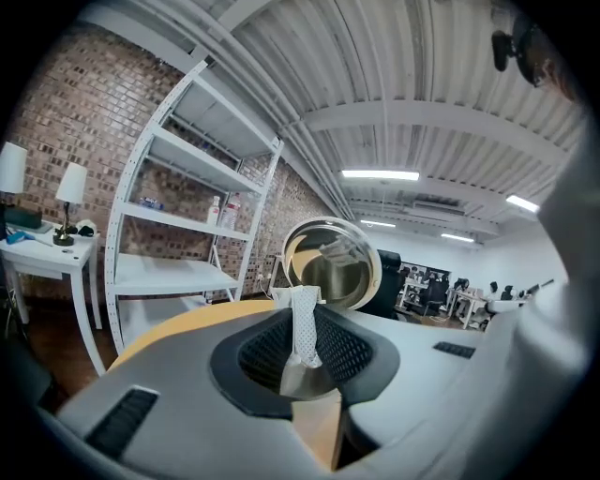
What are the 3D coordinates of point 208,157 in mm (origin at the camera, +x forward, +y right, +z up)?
(707, -567, 488)

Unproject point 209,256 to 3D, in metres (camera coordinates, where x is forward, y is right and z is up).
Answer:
(1.367, -0.992, -0.202)

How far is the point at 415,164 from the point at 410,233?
3.35 metres

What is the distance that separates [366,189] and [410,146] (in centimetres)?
186.7

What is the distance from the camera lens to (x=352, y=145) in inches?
83.07

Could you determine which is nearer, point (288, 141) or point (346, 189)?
point (288, 141)

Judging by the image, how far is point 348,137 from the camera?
1.95 meters

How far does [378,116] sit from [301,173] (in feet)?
5.32

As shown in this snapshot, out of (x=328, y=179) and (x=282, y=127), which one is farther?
(x=328, y=179)

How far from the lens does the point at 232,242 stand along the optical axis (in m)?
1.64

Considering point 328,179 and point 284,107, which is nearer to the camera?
point 284,107

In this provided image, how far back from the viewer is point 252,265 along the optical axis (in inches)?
77.91

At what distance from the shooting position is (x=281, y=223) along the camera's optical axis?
2.37 metres

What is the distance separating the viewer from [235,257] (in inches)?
67.34

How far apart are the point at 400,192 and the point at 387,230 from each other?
7.147 ft

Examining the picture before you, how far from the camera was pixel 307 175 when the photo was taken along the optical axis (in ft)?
9.04

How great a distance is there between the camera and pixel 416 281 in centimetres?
321.9
